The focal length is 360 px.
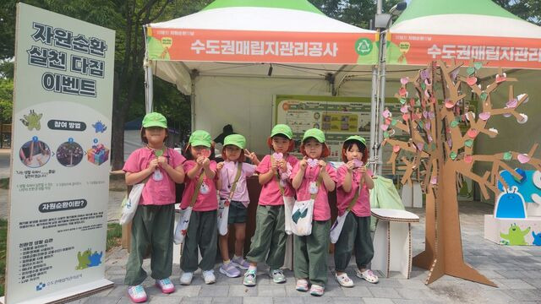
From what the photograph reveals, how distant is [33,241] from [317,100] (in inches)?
234

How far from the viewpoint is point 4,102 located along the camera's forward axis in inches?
1113

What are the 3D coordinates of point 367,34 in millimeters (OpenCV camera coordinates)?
(1289, -1570, 4742)

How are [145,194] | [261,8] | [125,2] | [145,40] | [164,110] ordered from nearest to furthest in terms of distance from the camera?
[145,194] < [145,40] < [261,8] < [125,2] < [164,110]

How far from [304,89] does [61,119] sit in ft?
18.8

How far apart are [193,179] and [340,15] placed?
19.5 meters

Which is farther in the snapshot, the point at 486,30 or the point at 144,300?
the point at 486,30

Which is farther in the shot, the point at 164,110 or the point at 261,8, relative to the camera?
the point at 164,110

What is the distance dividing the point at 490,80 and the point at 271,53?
16.7 ft

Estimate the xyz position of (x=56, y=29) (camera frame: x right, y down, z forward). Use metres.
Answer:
(-1.62, -0.93, 2.70)

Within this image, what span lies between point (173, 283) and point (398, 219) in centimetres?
218

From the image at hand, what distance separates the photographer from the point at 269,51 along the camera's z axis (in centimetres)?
469

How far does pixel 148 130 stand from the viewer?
294 centimetres

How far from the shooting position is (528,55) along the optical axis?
4.84 metres

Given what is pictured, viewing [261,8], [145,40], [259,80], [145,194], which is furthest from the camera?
[259,80]

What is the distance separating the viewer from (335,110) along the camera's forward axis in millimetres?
7660

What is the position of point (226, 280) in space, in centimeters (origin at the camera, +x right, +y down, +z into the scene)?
(-41, 120, 332)

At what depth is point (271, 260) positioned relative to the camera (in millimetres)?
3281

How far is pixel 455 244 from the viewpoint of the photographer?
346 cm

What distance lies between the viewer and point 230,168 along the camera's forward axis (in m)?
3.46

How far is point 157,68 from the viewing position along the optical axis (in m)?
5.71

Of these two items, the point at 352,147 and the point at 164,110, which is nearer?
the point at 352,147

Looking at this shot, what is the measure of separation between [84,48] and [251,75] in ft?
16.2
